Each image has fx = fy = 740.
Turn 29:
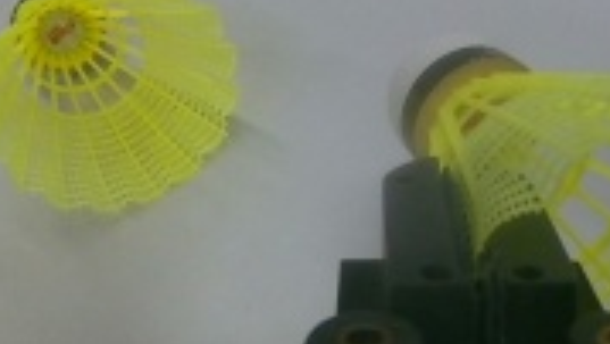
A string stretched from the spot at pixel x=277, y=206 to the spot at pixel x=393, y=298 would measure 0.123 metres.
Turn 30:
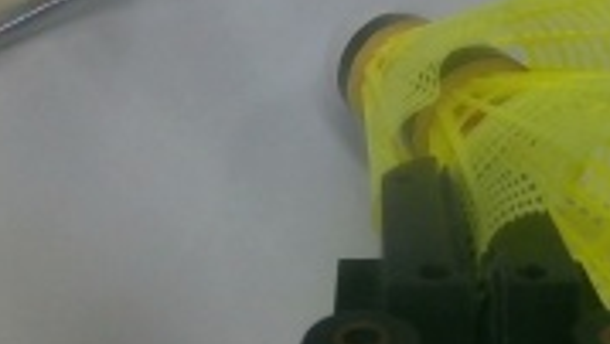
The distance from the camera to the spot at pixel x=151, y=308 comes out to 0.169 metres.
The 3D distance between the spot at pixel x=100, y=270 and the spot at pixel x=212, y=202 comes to 0.030 metres.
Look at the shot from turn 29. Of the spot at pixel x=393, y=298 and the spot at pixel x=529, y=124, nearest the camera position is the spot at pixel x=393, y=298.
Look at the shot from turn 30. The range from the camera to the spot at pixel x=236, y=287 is 0.167 metres.
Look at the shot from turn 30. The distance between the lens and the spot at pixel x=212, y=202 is 0.179 metres.
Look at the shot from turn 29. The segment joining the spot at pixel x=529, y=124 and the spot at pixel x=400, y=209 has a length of 0.033 metres.
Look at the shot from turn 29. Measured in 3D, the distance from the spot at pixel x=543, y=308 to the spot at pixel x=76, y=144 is 0.167 metres.
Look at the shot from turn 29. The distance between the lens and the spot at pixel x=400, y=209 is 0.094 metres.
